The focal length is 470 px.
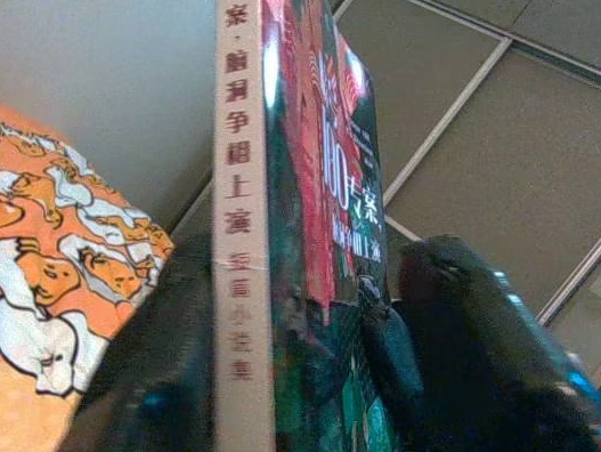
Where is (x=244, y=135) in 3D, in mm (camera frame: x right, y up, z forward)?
(-9, 14, 73)

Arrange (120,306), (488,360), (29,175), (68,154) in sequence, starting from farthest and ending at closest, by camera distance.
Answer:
(68,154) > (29,175) > (120,306) > (488,360)

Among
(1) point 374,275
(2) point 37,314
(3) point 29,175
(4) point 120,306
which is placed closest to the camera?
(1) point 374,275

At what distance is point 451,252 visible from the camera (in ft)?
0.285

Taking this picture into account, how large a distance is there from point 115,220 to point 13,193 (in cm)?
23.4

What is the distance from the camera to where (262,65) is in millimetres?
75

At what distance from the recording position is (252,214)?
0.234 feet

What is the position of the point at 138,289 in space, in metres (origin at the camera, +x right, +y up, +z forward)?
(-0.267, -0.104, 0.754)

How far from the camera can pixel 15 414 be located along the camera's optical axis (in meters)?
0.389

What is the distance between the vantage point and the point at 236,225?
0.234 feet

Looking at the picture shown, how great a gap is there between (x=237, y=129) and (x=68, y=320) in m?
0.569

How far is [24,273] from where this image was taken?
22.29 inches

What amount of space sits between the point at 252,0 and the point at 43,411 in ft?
1.498

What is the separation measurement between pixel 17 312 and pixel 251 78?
21.13 inches

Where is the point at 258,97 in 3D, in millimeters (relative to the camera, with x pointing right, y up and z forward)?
(-7, 20, 72)

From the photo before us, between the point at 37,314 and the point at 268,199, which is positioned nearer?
the point at 268,199

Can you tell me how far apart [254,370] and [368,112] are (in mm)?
151

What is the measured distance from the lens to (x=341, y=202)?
0.405ft

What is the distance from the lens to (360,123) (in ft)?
0.595

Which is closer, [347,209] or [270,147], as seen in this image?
[270,147]

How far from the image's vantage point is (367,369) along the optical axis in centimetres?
12.1

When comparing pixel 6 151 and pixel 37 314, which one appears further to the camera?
pixel 6 151

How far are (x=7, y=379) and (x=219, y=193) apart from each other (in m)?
0.449
